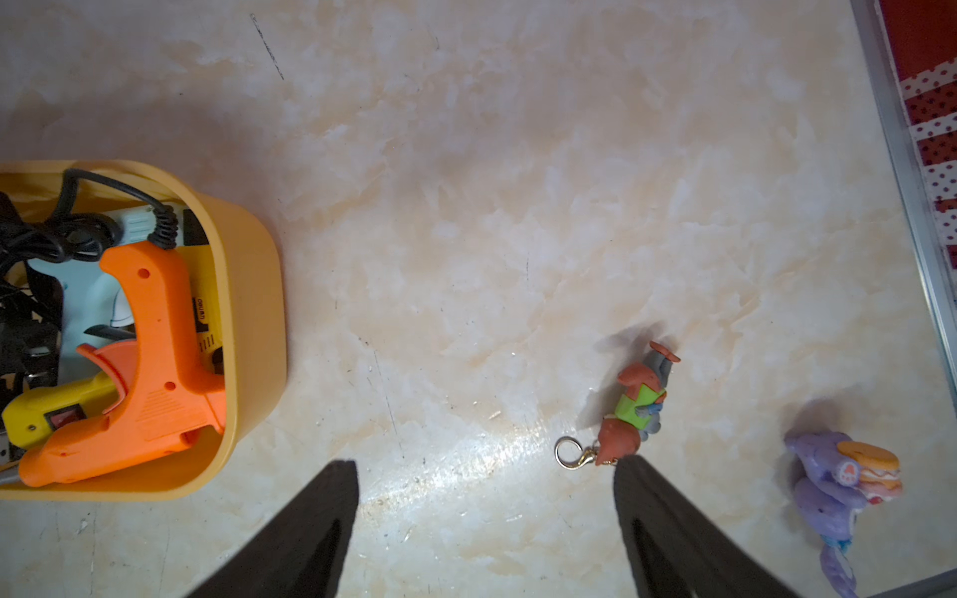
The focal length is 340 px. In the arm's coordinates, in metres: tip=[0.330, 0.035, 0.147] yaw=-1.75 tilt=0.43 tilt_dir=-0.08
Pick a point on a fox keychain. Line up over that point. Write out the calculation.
Fox keychain: pixel (639, 408)
Where the gripper would land: (491, 363)
Offset right in the picture ≈ 0.095 m
Offset up in the picture ≈ -0.021 m
Picture right, in the arm's axes = (cos(yaw), sin(yaw)) = (cos(-1.75), sin(-1.75)) = (-0.178, -0.984)
Picture up, in the arm's axes = (-sin(yaw), cos(yaw)) = (0.984, -0.178)
Move = offset right × picture right + offset up × picture up = 0.095 × (-0.178, -0.984) + (-0.021) × (0.984, -0.178) = (-0.038, -0.090) m
Goal = tip + move = (0.330, 0.035) + (-0.038, -0.090) = (0.292, -0.055) m
Length of the move = √((-0.038)² + (-0.090)²) = 0.098 m
Already lined up (within 0.02 m)? 0.098 ≥ 0.02, so no
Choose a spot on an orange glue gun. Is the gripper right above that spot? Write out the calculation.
Orange glue gun: pixel (150, 362)
Where the gripper would land: (491, 363)
Offset right in the picture ≈ -0.181 m
Offset up in the picture ≈ 0.012 m
Picture right, in the arm's axes = (cos(yaw), sin(yaw)) = (cos(-1.75), sin(-1.75)) = (-0.178, -0.984)
Picture up, in the arm's axes = (-sin(yaw), cos(yaw)) = (0.984, -0.178)
Move = offset right × picture right + offset up × picture up = -0.181 × (-0.178, -0.984) + 0.012 × (0.984, -0.178) = (0.044, 0.176) m
Goal = tip + move = (0.330, 0.035) + (0.044, 0.176) = (0.374, 0.211) m
Length of the move = √(0.044² + 0.176²) = 0.181 m
Lined up (within 0.02 m)? 0.181 ≥ 0.02, so no
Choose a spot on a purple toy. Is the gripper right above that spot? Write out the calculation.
Purple toy: pixel (833, 481)
Where the gripper would land: (491, 363)
Offset right in the picture ≈ 0.216 m
Offset up in the picture ≈ -0.061 m
Picture right, in the arm's axes = (cos(yaw), sin(yaw)) = (cos(-1.75), sin(-1.75)) = (-0.178, -0.984)
Picture up, in the arm's axes = (-sin(yaw), cos(yaw)) = (0.984, -0.178)
Move = offset right × picture right + offset up × picture up = 0.216 × (-0.178, -0.984) + (-0.061) × (0.984, -0.178) = (-0.098, -0.202) m
Goal = tip + move = (0.330, 0.035) + (-0.098, -0.202) = (0.232, -0.167) m
Length of the move = √((-0.098)² + (-0.202)²) = 0.225 m
Lined up (within 0.02 m)? 0.225 ≥ 0.02, so no
